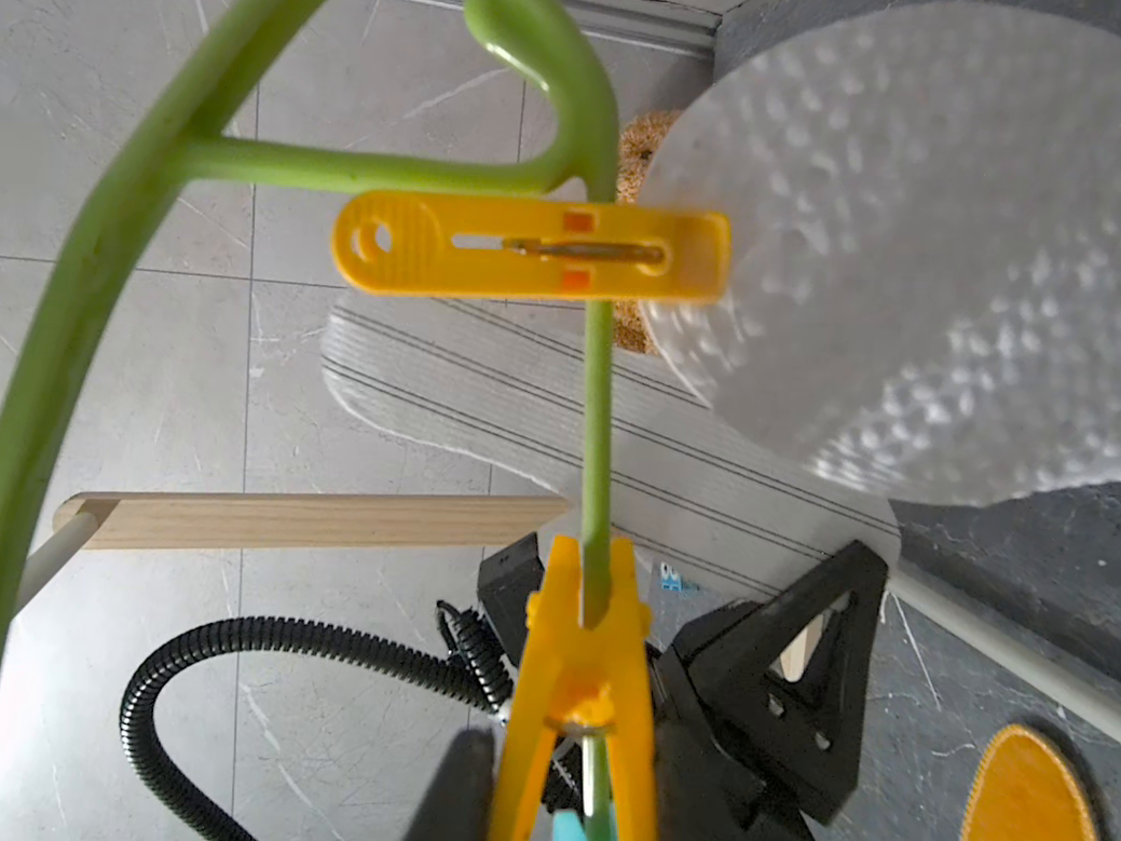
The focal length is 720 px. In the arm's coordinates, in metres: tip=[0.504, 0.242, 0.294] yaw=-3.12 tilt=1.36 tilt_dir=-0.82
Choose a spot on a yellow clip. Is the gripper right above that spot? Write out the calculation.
Yellow clip: pixel (571, 709)
Going straight down, the gripper lands at: (608, 763)
Offset right in the image: about -0.002 m
Offset up in the image: about 0.006 m
Image right, in the arm's axes = (cos(yaw), sin(yaw)) = (cos(-3.12), sin(-3.12)) = (-1.000, -0.022)
Image up, in the arm's axes = (-sin(yaw), cos(yaw)) = (0.022, -1.000)
Move = offset right * image right + offset up * image up = -0.002 * (-1.000, -0.022) + 0.006 * (0.022, -1.000) = (0.002, -0.006) m
Goal = tip + move = (0.504, 0.242) + (0.002, -0.006) = (0.506, 0.236) m
Distance to move = sqrt(0.002^2 + (-0.006)^2) = 0.006 m
Lined up (within 0.02 m)? 0.006 < 0.02, so yes
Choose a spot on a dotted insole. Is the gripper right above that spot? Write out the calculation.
Dotted insole: pixel (1098, 285)
Going straight down, the gripper lands at: (608, 763)
Offset right in the image: about 0.020 m
Offset up in the image: about 0.070 m
Image right, in the arm's axes = (cos(yaw), sin(yaw)) = (cos(-3.12), sin(-3.12)) = (-1.000, -0.022)
Image up, in the arm's axes = (-sin(yaw), cos(yaw)) = (0.022, -1.000)
Move = offset right * image right + offset up * image up = 0.020 * (-1.000, -0.022) + 0.070 * (0.022, -1.000) = (-0.018, -0.070) m
Goal = tip + move = (0.504, 0.242) + (-0.018, -0.070) = (0.486, 0.172) m
Distance to move = sqrt((-0.018)^2 + (-0.070)^2) = 0.072 m
Lined up (within 0.02 m)? 0.072 >= 0.02, so no
